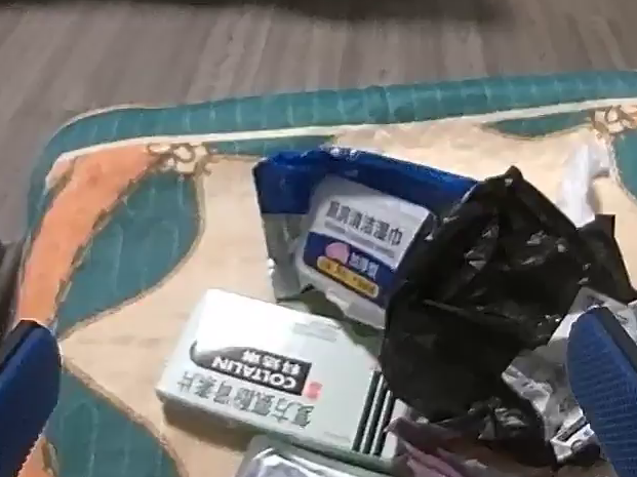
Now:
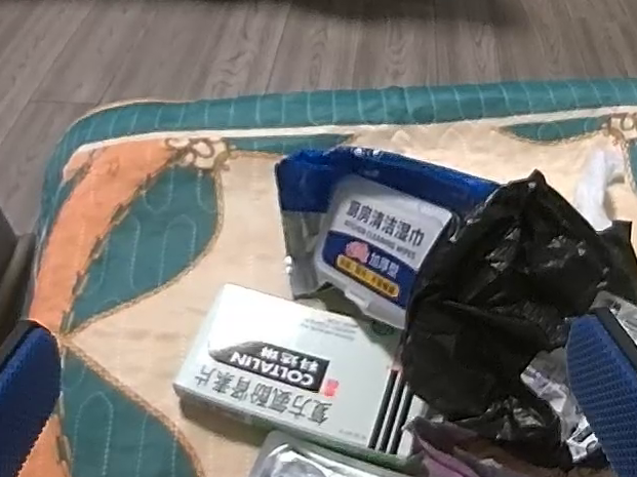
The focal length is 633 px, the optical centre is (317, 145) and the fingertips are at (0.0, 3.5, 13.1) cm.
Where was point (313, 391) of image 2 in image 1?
[295, 394]
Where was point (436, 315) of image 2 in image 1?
[414, 315]
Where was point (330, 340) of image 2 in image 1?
[313, 342]
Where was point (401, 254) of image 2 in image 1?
[381, 254]
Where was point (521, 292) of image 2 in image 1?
[501, 290]
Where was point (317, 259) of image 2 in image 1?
[298, 260]
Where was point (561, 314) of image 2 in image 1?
[542, 311]
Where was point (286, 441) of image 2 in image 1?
[270, 445]
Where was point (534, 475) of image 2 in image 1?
[521, 475]
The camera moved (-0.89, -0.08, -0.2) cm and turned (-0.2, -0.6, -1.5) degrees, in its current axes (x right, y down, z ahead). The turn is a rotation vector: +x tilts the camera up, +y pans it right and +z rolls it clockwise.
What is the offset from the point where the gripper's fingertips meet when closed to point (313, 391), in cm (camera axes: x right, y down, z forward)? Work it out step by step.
Same point in image 1: (295, 394)
Lens distortion: too large to triangulate
Depth ≈ 30.3 cm
Right of the camera ≈ -0.2 cm
Down from the camera ≈ 12.4 cm
From the fingertips = (right, down, depth) - fingertips = (-0.2, 12.4, 30.3) - (0.0, 3.5, 13.1) = (-0.2, 8.9, 17.2) cm
Between the fingers? no
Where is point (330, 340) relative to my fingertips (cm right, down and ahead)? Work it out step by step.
Same point in image 1: (313, 342)
Lens distortion: too large to triangulate
Depth ≈ 32.5 cm
Right of the camera ≈ 0.7 cm
Down from the camera ≈ 10.3 cm
From the fingertips = (right, down, depth) - fingertips = (0.7, 10.3, 32.5) - (0.0, 3.5, 13.1) = (0.7, 6.8, 19.4) cm
Between the fingers? no
